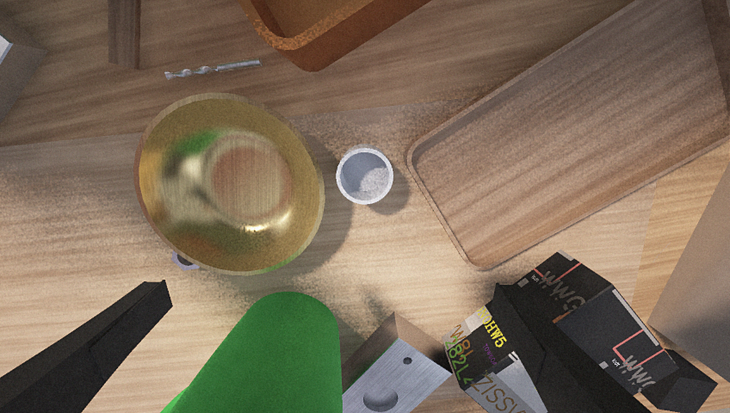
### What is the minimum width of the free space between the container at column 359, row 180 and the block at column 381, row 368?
Approx. 100 millimeters.

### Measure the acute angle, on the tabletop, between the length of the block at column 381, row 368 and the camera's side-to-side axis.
Approx. 52°.

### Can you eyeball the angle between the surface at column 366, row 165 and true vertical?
Approx. 90°.

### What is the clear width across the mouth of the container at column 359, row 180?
Approx. 28 millimeters.

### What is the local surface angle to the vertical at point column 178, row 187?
Approx. 43°.

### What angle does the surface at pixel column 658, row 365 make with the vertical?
Approx. 90°.

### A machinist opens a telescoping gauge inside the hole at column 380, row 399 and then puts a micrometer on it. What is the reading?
Approx. 26 millimeters.

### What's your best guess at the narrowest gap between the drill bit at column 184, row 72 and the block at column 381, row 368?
Approx. 195 millimeters.

